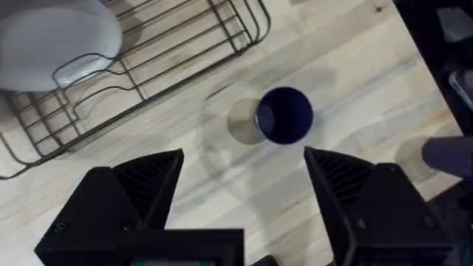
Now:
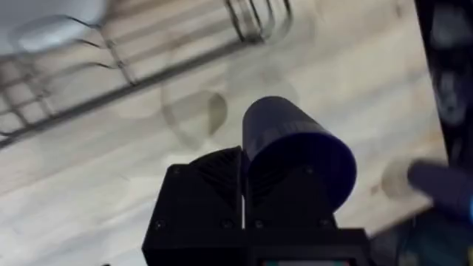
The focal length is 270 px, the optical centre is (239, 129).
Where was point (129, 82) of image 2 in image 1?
[143, 99]
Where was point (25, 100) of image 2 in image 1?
[62, 126]
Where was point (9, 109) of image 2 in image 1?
[48, 136]
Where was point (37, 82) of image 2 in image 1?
[71, 110]
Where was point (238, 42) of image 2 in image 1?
[233, 53]
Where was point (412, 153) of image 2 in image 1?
[422, 133]
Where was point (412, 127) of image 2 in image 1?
[417, 110]
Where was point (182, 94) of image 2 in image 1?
[190, 105]
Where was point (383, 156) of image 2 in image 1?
[393, 141]
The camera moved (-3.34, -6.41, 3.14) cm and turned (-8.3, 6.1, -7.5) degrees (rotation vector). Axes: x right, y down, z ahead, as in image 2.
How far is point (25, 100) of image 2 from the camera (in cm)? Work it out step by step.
Same point in image 1: (62, 126)
Lens distortion: small
Without the rotation = (62, 126) rotated by (8.3, -6.1, 7.5) degrees = (18, 57)
Disparity in y = 57 − 100 = -43 px
Pixels from centre = 57 − 129 = -72 px
Depth = (focal length × move down − pixels from centre × move ahead) ÷ disparity = (270 × (-6.41) − (-72) × 3.14) ÷ (-43) = (-1730.7 − (-226.08)) ÷ (-43) = -1504.62 ÷ (-43) = 35.0 cm
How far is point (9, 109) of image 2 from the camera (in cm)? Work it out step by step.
Same point in image 1: (48, 136)
Lens distortion: small
Without the rotation = (48, 136) rotated by (8.3, -6.1, 7.5) degrees = (1, 66)
Disparity in y = 66 − 109 = -43 px
Pixels from centre = 66 − 129 = -63 px
Depth = (focal length × move down − pixels from centre × move ahead) ÷ disparity = (270 × (-6.41) − (-63) × 3.14) ÷ (-43) = (-1730.7 − (-197.82)) ÷ (-43) = -1532.88 ÷ (-43) = 35.6 cm
